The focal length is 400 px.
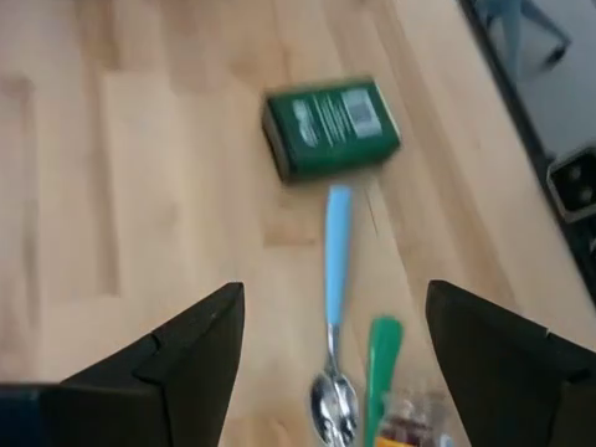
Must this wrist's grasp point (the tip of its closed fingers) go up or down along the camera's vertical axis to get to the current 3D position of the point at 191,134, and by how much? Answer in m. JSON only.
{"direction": "up", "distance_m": 0.081}

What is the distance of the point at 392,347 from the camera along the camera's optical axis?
0.25m

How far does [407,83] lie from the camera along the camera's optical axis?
331 millimetres

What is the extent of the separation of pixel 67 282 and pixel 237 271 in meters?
0.10

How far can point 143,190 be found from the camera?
255 millimetres

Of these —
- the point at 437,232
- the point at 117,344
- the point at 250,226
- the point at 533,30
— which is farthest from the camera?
the point at 533,30

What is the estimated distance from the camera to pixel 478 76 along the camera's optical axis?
351mm

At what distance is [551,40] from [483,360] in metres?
2.07

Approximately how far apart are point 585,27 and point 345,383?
2.21 m

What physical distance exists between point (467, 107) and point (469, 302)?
29.2 cm

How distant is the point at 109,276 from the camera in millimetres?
232

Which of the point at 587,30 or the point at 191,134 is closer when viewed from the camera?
the point at 191,134

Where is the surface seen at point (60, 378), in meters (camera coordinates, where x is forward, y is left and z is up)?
(0.210, 0.125, -0.081)

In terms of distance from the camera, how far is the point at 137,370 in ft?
0.20

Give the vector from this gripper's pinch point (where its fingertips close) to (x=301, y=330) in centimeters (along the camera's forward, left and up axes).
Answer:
(13.4, 0.9, -4.5)

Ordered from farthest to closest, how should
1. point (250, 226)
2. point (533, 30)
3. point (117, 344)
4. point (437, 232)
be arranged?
1. point (533, 30)
2. point (437, 232)
3. point (250, 226)
4. point (117, 344)

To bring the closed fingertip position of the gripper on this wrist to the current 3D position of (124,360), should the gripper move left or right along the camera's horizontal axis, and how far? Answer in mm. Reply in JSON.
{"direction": "left", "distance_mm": 39}

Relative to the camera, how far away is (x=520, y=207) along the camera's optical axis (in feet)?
1.01

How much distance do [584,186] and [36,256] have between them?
362 mm

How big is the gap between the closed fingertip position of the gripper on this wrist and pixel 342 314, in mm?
148

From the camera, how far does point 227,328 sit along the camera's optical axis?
0.09 meters

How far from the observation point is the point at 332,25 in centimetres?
33.7

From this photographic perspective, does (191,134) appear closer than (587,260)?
Yes

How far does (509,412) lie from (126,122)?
270 millimetres

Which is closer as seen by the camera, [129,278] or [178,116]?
[129,278]

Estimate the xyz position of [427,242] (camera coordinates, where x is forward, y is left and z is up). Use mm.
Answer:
(282, -91, -14)

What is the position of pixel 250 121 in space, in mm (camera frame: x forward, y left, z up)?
(288, 34, 73)
